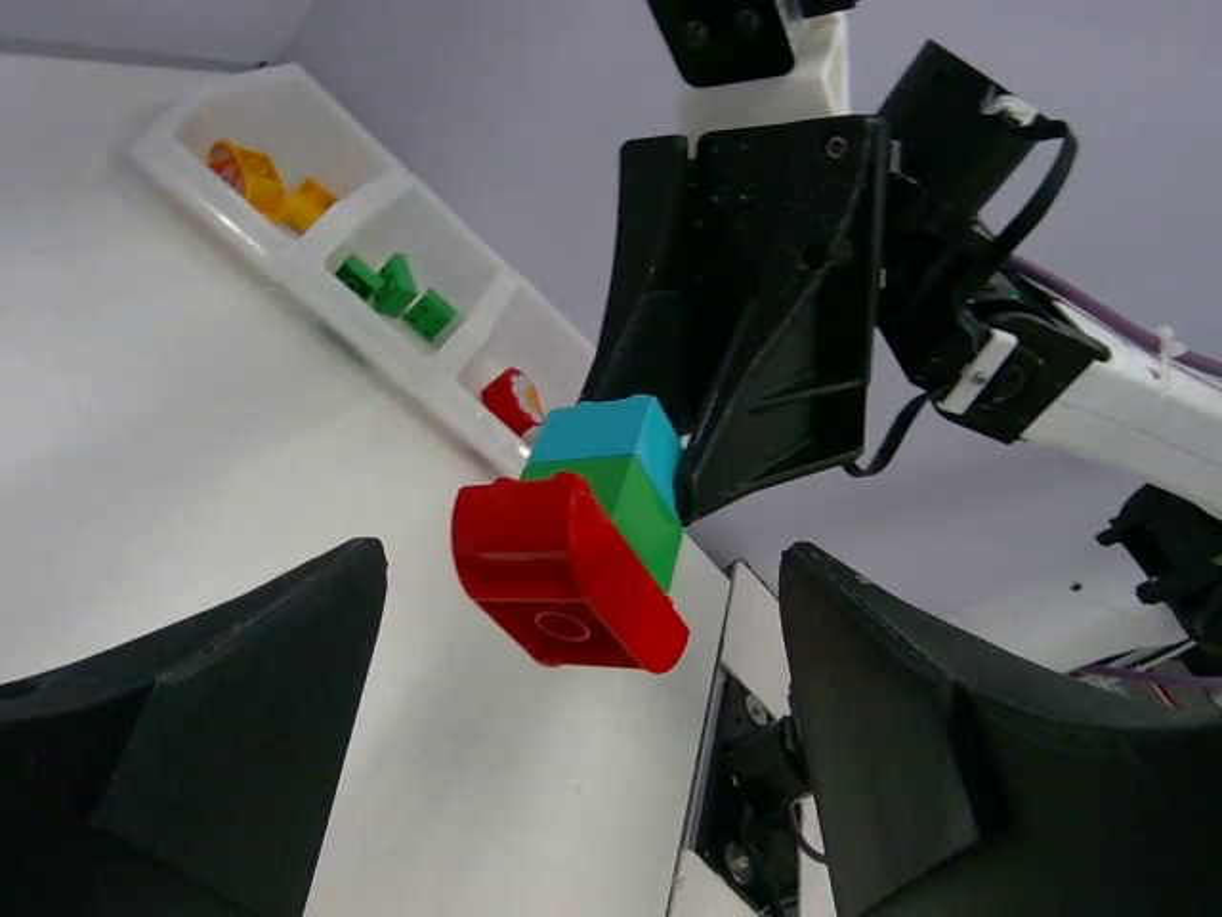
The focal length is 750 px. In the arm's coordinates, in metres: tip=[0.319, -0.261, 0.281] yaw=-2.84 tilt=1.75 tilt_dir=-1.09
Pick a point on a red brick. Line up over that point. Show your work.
Red brick: pixel (558, 575)
Going straight down, the gripper lands at: (576, 554)
Gap right in the picture ≈ -0.002 m
Gap up in the picture ≈ -0.006 m
Picture right, in the arm's axes = (cos(yaw), sin(yaw)) = (cos(-2.84), sin(-2.84)) = (-0.955, -0.297)
Picture up, in the arm's axes = (-sin(yaw), cos(yaw)) = (0.297, -0.955)
Move = gap right * picture right + gap up * picture up = -0.002 * (-0.955, -0.297) + (-0.006) * (0.297, -0.955) = (0.000, 0.006) m
New position = tip + move = (0.319, -0.261) + (0.000, 0.006) = (0.319, -0.255) m
Length of the move = sqrt(0.000^2 + 0.006^2) = 0.006 m
Already lined up (within 0.02 m)? 0.006 < 0.02, so yes
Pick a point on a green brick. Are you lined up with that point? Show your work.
Green brick: pixel (631, 507)
Going straight down, the gripper lands at: (576, 554)
Gap right in the picture ≈ 0.010 m
Gap up in the picture ≈ 0.018 m
Picture right, in the arm's axes = (cos(yaw), sin(yaw)) = (cos(-2.84), sin(-2.84)) = (-0.955, -0.297)
Picture up, in the arm's axes = (-sin(yaw), cos(yaw)) = (0.297, -0.955)
Move = gap right * picture right + gap up * picture up = 0.010 * (-0.955, -0.297) + 0.018 * (0.297, -0.955) = (-0.004, -0.020) m
New position = tip + move = (0.319, -0.261) + (-0.004, -0.020) = (0.315, -0.281) m
Length of the move = sqrt((-0.004)^2 + (-0.020)^2) = 0.02040 m
Lined up (within 0.02 m)? 0.02040 >= 0.02, so no
